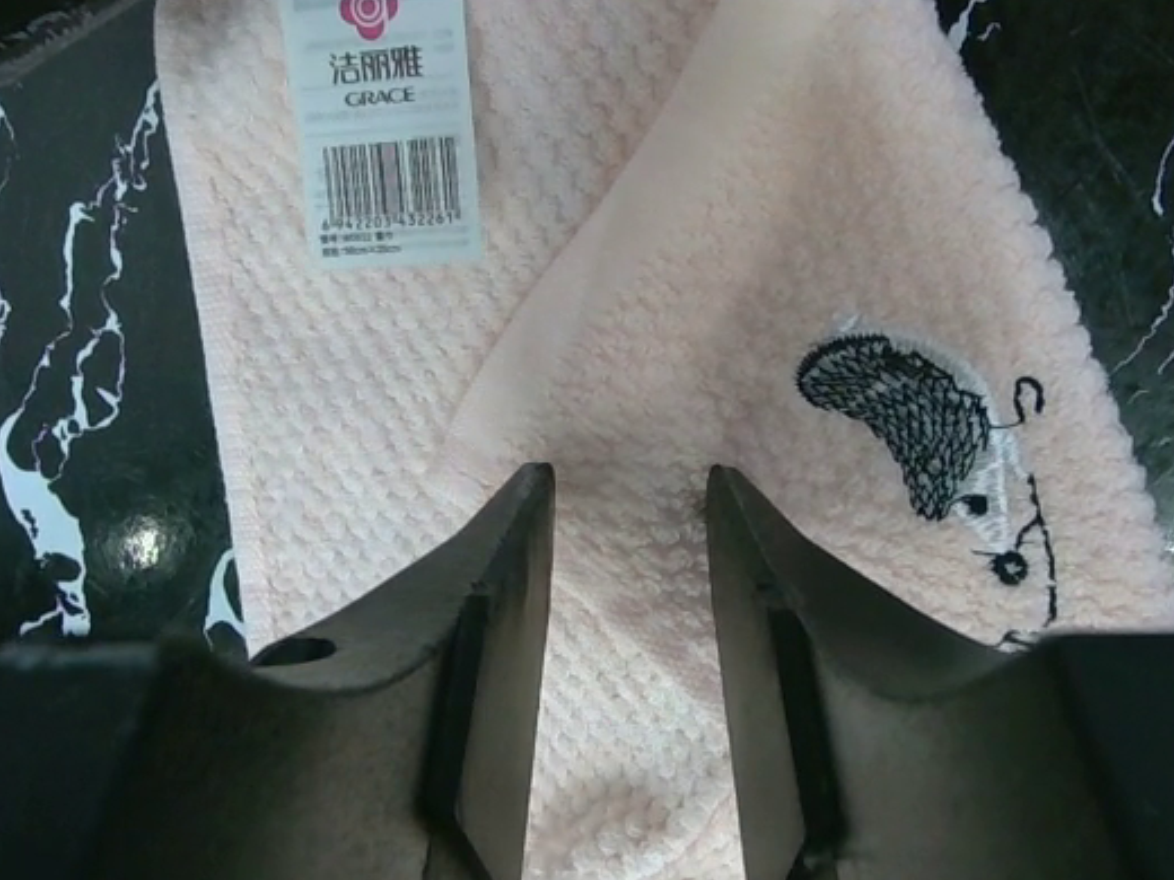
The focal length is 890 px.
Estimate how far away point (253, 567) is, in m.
0.178
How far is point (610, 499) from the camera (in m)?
0.158
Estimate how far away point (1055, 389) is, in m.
0.139
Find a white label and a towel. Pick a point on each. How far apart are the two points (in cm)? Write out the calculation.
White label: pixel (371, 12), depth ≈ 14.5 cm
Towel: pixel (768, 260), depth ≈ 14.3 cm
Difference in the image plane ≈ 7.7 cm
Depth difference = 14.5 - 14.3 = 0.2 cm
Distance = √(difference in the image plane² + depth difference²) = √(7.7² + 0.2²) = 7.7 cm
